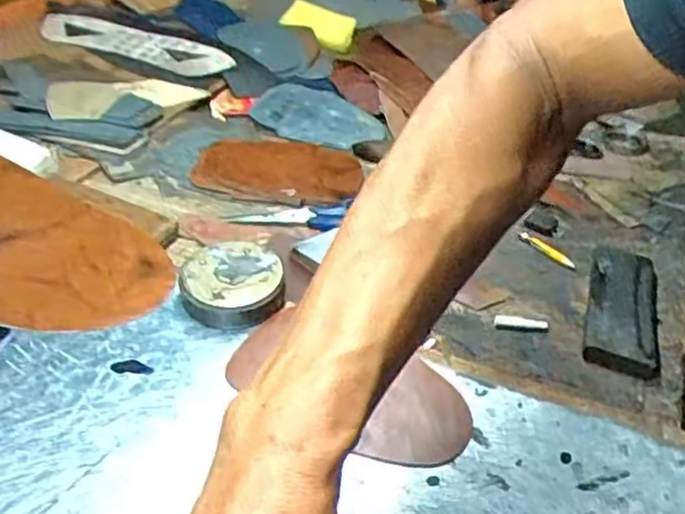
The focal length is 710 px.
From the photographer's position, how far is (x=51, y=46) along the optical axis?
909 mm

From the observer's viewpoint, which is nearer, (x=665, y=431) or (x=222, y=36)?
(x=665, y=431)

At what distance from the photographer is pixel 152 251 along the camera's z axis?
22.70 inches

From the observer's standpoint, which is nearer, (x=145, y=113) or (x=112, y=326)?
(x=112, y=326)

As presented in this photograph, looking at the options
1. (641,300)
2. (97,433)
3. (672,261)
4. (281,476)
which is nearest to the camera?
(281,476)

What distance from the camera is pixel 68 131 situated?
73.5 centimetres

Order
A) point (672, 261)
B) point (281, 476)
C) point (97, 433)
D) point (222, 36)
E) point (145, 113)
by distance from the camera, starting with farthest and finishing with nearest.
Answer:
point (222, 36) → point (145, 113) → point (672, 261) → point (97, 433) → point (281, 476)

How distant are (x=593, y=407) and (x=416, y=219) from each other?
0.234 meters

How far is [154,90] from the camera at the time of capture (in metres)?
0.846

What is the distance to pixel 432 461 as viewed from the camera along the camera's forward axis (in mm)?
428

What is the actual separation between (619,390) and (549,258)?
151mm

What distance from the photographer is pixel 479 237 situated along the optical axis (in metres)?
0.327

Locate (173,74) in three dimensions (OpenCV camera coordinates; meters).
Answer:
(-0.208, -0.225, 0.870)

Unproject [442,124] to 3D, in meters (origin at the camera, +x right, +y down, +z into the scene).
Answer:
(0.045, -0.060, 0.319)

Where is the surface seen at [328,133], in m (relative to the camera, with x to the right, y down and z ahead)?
(-0.016, -0.146, 0.830)

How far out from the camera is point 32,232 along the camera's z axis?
579 mm

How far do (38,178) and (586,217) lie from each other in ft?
1.731

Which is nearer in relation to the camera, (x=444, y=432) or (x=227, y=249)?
(x=444, y=432)

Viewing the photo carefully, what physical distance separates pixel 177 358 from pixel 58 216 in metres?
0.196

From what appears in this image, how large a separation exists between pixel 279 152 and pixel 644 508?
0.492 metres

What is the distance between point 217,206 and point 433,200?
1.314 feet

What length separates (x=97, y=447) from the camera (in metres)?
0.426

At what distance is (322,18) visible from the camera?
1.020 meters
